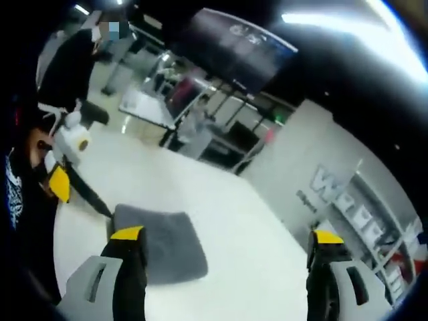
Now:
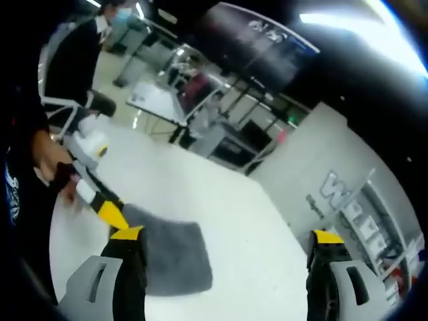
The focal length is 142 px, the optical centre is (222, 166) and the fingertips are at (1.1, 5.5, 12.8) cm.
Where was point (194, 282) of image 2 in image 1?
[190, 269]
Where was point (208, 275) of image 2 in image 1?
[203, 261]
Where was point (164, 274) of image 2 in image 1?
[161, 262]
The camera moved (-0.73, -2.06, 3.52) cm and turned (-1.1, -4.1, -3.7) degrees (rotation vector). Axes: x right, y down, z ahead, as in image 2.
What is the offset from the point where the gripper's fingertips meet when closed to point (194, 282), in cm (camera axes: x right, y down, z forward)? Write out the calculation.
In image 1: (190, 269)
Lens distortion: too large to triangulate
Depth ≈ 20.9 cm
Right of the camera ≈ -5.7 cm
Down from the camera ≈ 23.2 cm
From the fingertips = (right, down, depth) - fingertips = (-5.7, 23.2, 20.9) - (1.1, 5.5, 12.8) = (-6.8, 17.7, 8.1) cm
If I closed now, would that point be between the fingertips? no
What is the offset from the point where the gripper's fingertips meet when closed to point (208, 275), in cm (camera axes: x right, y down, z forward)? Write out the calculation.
In image 1: (203, 261)
Lens distortion: too large to triangulate
Depth ≈ 23.5 cm
Right of the camera ≈ -2.9 cm
Down from the camera ≈ 23.1 cm
From the fingertips = (right, down, depth) - fingertips = (-2.9, 23.1, 23.5) - (1.1, 5.5, 12.8) = (-4.0, 17.6, 10.7) cm
If I closed now, would that point be between the fingertips? no
